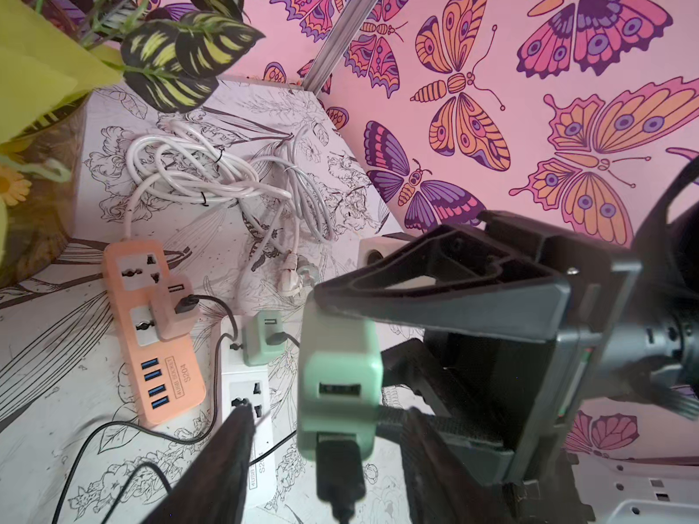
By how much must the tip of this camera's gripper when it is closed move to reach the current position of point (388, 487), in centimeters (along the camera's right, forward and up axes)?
(5.3, 27.7, -21.2)

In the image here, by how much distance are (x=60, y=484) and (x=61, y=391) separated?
6.2cm

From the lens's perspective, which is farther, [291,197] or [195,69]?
[291,197]

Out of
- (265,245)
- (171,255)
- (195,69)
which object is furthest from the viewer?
(265,245)

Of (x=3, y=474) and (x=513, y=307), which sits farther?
(x=3, y=474)

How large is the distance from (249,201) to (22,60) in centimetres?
36.2

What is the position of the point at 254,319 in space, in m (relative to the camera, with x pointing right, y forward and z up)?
(-0.093, 0.278, -0.052)

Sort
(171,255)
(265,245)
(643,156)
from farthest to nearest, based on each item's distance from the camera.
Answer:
(643,156)
(265,245)
(171,255)

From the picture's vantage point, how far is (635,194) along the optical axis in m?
0.490

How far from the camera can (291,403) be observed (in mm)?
336

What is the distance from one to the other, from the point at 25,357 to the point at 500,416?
1.080ft

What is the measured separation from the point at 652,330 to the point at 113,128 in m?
0.500

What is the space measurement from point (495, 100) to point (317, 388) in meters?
0.619

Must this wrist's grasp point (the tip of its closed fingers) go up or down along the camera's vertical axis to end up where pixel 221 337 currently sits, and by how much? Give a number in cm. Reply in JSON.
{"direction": "down", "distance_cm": 2.2}

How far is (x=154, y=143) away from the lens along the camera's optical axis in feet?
1.173

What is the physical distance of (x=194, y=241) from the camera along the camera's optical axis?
34.7 cm

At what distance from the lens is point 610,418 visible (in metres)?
0.616

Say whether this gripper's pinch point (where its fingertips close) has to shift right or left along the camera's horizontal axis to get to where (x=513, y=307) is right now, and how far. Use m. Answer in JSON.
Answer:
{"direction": "right", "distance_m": 0.058}

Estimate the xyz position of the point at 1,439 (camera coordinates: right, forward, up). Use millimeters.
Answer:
(-246, 192, -118)

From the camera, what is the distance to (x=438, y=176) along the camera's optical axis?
0.646m

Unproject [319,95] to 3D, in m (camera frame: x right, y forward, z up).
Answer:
(-0.080, 0.746, 0.401)

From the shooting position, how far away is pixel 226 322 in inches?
11.73

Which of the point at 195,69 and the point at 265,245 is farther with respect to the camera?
the point at 265,245

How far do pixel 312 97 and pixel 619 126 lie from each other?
57.7 centimetres

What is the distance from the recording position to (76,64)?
0.086m

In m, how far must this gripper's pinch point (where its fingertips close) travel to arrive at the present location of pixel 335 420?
0.007

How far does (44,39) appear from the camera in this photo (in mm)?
82
